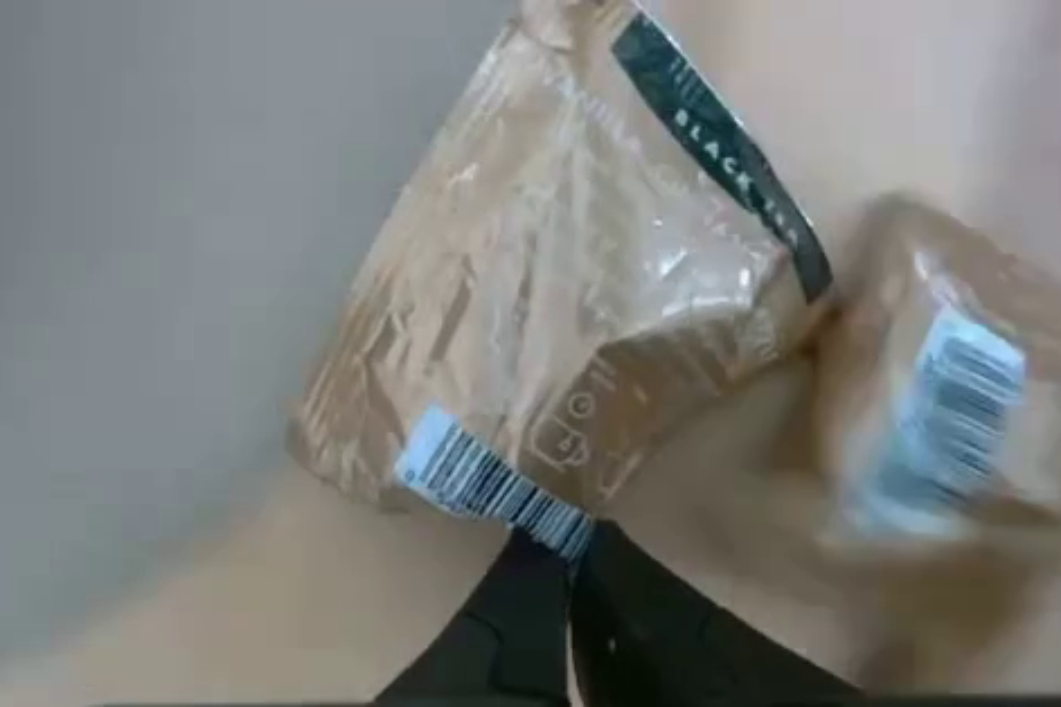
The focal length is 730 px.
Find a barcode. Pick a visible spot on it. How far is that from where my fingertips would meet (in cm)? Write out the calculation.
Where the fingertips would meet: at (555, 540), depth ≈ 11.0 cm
Barcode: at (483, 478), depth ≈ 8.9 cm
Forward = object depth - fingertip depth = 8.9 - 11.0 = -2.1 cm
Right of the fingertips ≈ -1.1 cm
Down from the fingertips ≈ -1.1 cm
Total distance = √(forward² + right² + down²) = √((-2.1)² + (-1.1)² + (-1.1)²) = 2.6 cm
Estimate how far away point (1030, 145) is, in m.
0.100
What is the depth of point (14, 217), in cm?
10.1
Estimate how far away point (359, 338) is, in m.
0.091
